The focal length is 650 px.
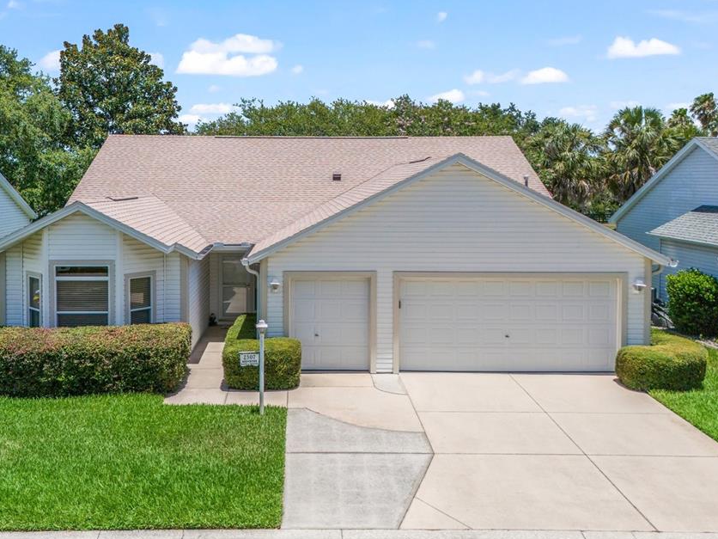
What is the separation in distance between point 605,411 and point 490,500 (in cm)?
465

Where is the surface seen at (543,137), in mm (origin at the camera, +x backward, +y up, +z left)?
(-37173, 7424, -10366)

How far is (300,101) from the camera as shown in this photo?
49.8m

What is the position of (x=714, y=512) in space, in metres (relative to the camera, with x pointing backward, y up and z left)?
(-8.06, -2.91, -4.26)

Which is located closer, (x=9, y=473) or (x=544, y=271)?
(x=9, y=473)

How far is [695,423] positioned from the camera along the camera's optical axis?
11.2m

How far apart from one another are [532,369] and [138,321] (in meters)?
8.81

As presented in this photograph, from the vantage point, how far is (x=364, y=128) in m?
48.0

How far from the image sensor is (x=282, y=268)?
547 inches

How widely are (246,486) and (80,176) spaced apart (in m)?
26.3

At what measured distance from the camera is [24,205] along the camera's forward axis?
86.6ft

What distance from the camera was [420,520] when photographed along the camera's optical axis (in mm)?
7645

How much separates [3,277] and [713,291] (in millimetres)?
18026

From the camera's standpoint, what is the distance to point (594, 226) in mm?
13969

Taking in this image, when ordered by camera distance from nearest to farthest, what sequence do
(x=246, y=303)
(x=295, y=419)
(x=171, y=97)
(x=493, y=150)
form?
(x=295, y=419) → (x=246, y=303) → (x=493, y=150) → (x=171, y=97)

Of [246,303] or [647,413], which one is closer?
[647,413]

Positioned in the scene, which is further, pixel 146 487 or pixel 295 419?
pixel 295 419

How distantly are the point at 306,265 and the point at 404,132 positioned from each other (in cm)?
3634

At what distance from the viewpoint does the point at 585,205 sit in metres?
37.6

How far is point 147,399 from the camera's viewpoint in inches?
462

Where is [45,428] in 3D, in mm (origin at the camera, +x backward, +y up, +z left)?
(-10137, -2517, 4960)

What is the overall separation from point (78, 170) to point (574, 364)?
2510 cm

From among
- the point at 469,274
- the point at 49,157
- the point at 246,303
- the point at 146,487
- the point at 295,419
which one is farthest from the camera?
the point at 49,157
